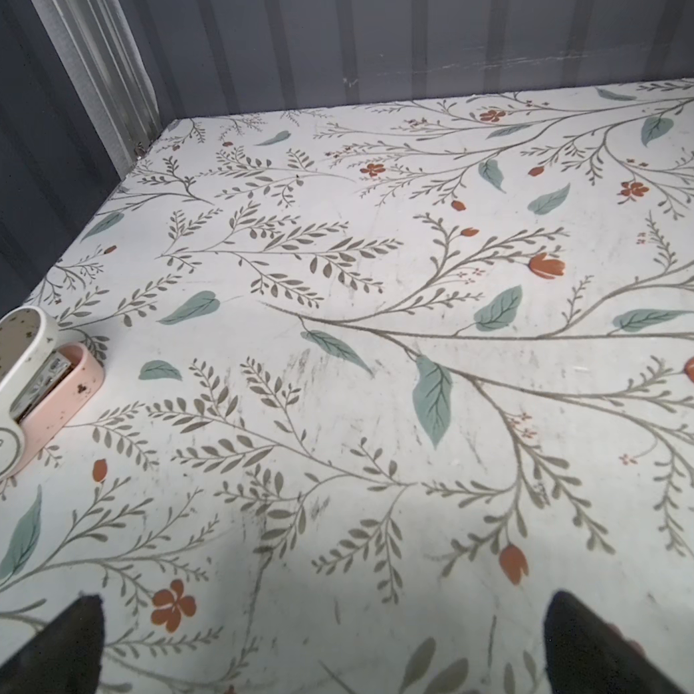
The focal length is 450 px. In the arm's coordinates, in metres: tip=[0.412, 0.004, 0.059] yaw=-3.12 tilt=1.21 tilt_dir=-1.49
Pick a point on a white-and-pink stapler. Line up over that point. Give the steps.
White-and-pink stapler: pixel (7, 394)
Going straight down, the gripper lands at: (344, 669)
Error right in the image ≈ -0.121 m
Error up in the image ≈ 0.082 m
Image right, in the arm's axes = (cos(yaw), sin(yaw)) = (cos(-3.12), sin(-3.12)) = (-1.000, -0.022)
Image up, in the arm's axes = (-sin(yaw), cos(yaw)) = (0.022, -1.000)
Move = error right × image right + error up × image up = -0.121 × (-1.000, -0.022) + 0.082 × (0.022, -1.000) = (0.123, -0.079) m
Target = tip + move = (0.412, 0.004) + (0.123, -0.079) = (0.535, -0.075) m
Length of the move = √(0.123² + (-0.079)²) = 0.146 m
Already lined up (within 0.02 m)? 0.146 ≥ 0.02, so no
